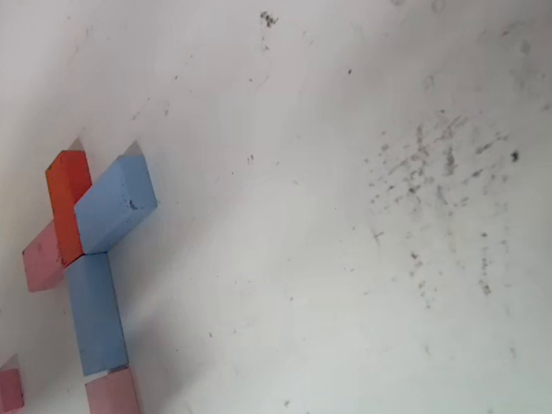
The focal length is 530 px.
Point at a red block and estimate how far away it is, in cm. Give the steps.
Pixel: (70, 167)
Edges: (64, 150), (80, 256)
Apparent size = sqrt((80 - 64)^2 + (256 - 150)^2) = 107 px
Actual size ≈ 6.0 cm
Distance from the camera = focal length * actual size / apparent size = 530 * 6.0 / 107 = 29.7 cm
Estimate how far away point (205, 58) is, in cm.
23.7
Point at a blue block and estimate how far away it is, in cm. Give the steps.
Pixel: (117, 200)
Edges: (94, 182), (135, 227)
Apparent size = sqrt((135 - 94)^2 + (227 - 182)^2) = 61 px
Actual size ≈ 3.4 cm
Distance from the camera = focal length * actual size / apparent size = 530 * 3.4 / 61 = 29.5 cm
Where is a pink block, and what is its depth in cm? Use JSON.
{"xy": [112, 391], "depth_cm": 28.5}
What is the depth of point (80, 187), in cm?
31.6
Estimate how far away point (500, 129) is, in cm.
14.5
